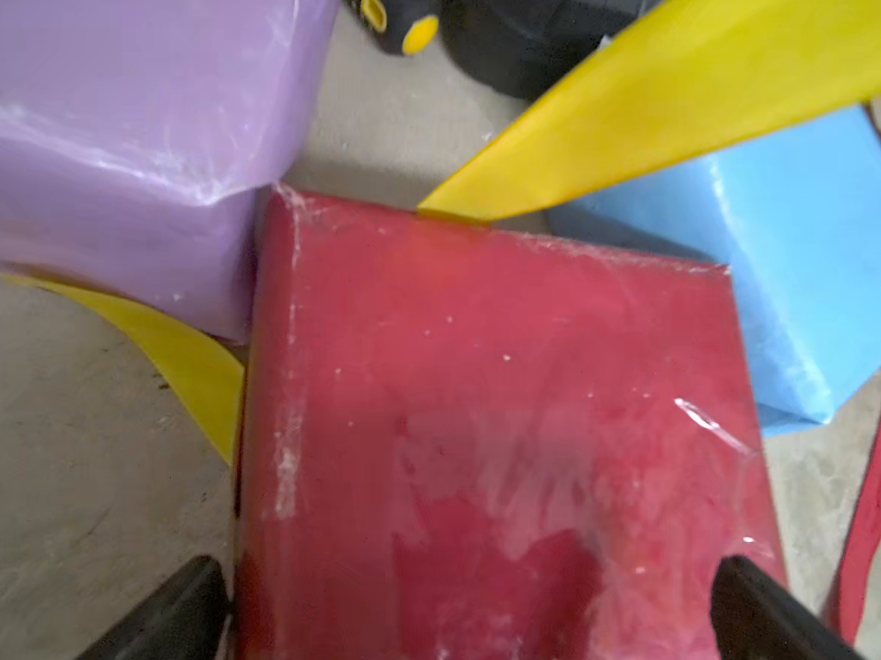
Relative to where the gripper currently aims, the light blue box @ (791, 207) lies 11.1 centimetres to the right and 3.7 centimetres up.
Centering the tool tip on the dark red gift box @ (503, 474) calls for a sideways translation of 0.5 centimetres to the right.
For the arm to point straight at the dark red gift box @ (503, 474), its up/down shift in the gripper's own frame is 1.6 centimetres up.
